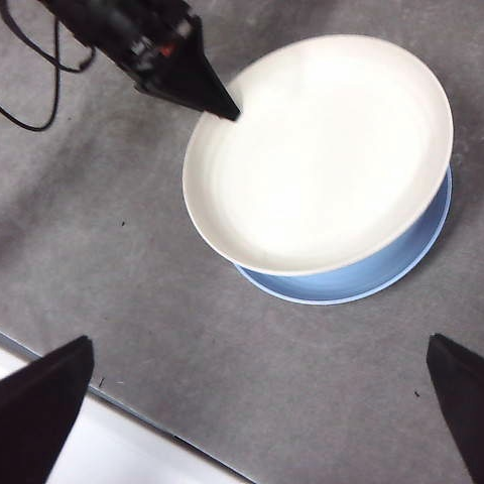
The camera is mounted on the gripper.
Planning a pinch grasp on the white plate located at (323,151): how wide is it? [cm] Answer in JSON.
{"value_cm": 20.3}
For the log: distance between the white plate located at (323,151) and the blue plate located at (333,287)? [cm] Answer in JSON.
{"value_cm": 11.1}
